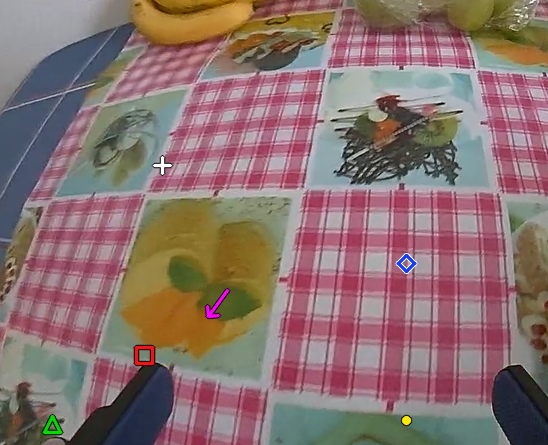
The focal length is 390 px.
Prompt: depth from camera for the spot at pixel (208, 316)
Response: 21.6 cm.

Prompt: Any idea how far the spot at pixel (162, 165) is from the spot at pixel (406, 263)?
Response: 20.0 cm.

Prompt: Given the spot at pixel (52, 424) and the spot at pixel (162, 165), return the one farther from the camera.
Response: The spot at pixel (162, 165).

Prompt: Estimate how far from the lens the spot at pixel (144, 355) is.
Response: 21.4 cm.

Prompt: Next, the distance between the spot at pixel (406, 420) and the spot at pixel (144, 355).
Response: 15.3 cm.

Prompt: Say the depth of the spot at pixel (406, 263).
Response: 19.9 cm.

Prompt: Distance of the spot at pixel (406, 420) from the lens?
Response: 15.7 cm.

